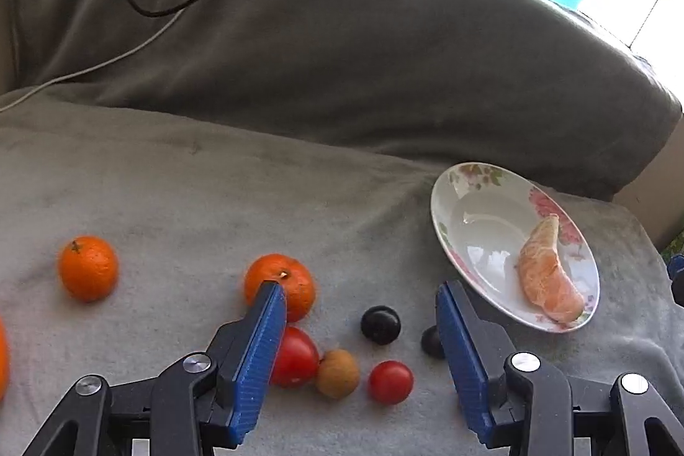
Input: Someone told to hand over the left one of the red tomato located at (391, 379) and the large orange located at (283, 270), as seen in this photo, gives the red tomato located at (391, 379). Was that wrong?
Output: Yes.
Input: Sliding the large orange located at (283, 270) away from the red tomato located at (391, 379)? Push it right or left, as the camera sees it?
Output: Left.
